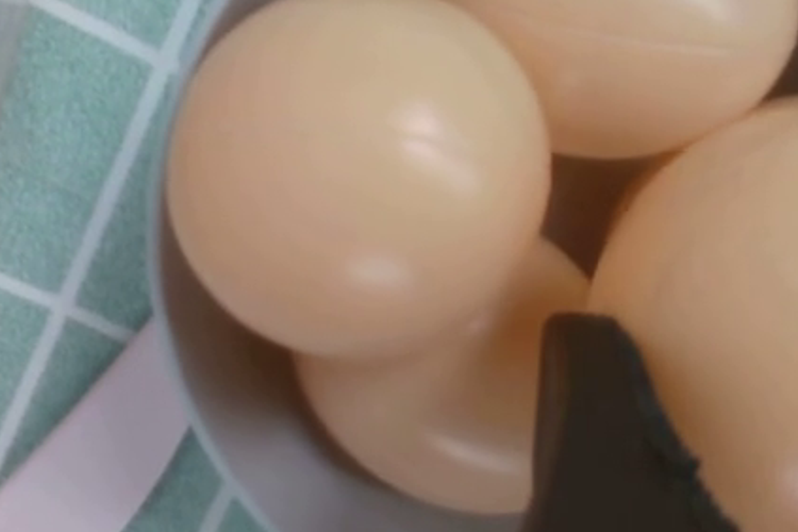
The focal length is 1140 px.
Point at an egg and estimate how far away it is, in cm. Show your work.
Pixel: (359, 155)
Opposite edges: (181, 248), (531, 87)
Size in pixels = √((531 - 181)² + (248 - 87)²) = 385 px
Physical size ≈ 4.3 cm
Depth = focal length · physical size / size in pixels = 1140 · 4.3 / 385 = 12.7 cm
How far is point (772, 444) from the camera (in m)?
0.103
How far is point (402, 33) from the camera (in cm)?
12.0
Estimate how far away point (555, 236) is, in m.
0.185
